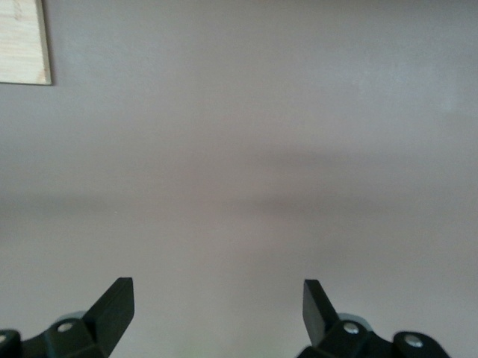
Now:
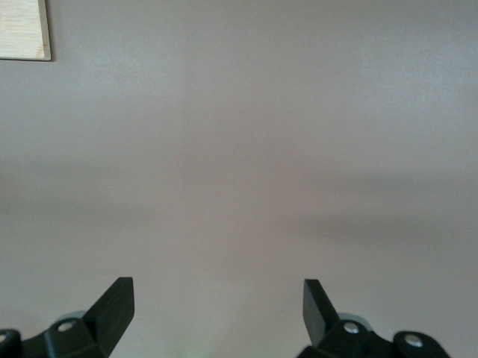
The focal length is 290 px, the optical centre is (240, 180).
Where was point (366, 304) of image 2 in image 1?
[358, 300]
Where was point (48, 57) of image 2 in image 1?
[49, 82]
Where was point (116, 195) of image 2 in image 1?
[125, 218]
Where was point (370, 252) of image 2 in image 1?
[362, 255]
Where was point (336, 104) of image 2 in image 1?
[335, 127]
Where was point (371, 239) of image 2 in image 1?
[363, 244]
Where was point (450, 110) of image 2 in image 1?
[429, 132]
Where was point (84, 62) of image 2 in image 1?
[88, 87]
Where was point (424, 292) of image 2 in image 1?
[405, 285]
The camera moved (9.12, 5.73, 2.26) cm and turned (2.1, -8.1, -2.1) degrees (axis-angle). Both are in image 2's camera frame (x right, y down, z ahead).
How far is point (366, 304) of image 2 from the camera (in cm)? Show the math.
Match in image 1: (358, 300)
Lens distortion: small
Without the rotation = (358, 300) rotated by (-2.1, 8.1, 2.1) degrees = (406, 327)
Shift in x = 406 − 366 = 40 px
Pixels from centre = 406 − 240 = 166 px
Depth = (focal length × move right − pixels from centre × move ahead) / shift = (290 × 9.12 − 166 × 2.26) / 40 = (2644.8 − 375.16) / 40 = 2269.64 / 40 = 56.7 cm
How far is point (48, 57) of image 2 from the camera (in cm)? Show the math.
Match in image 1: (49, 82)
Lens distortion: small
Without the rotation = (49, 82) rotated by (-2.1, 8.1, 2.1) degrees = (108, 95)
Shift in x = 108 − 48 = 60 px
Pixels from centre = 108 − 240 = -132 px
Depth = (focal length × move right − pixels from centre × move ahead) / shift = (290 × 9.12 − (-132) × 2.26) / 60 = (2644.8 − (-298.32)) / 60 = 2943.12 / 60 = 49.1 cm
